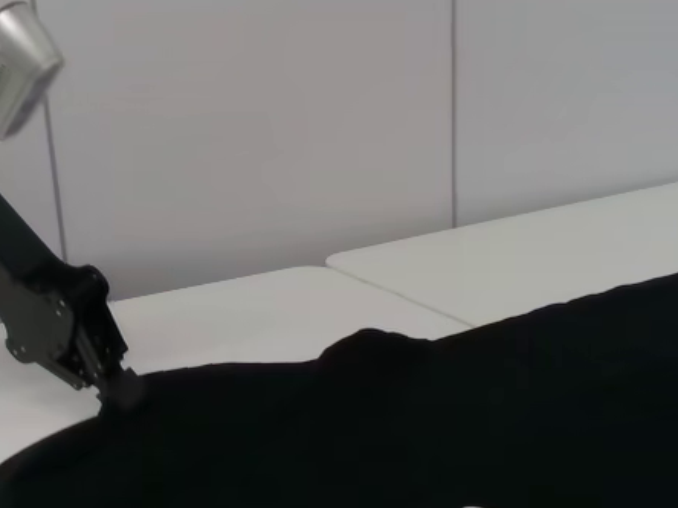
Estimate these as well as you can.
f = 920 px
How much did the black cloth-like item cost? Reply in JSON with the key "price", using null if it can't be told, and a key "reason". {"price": null, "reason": "The photo does not show what it cost."}
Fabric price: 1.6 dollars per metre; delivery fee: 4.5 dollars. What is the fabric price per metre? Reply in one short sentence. The fabric price is 1.6 dollars per metre.
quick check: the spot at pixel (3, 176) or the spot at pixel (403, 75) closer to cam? the spot at pixel (3, 176)
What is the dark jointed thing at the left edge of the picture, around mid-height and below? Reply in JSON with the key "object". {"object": "part of a robot gripper"}
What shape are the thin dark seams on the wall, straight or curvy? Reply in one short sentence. The seams on the wall are straight lines.
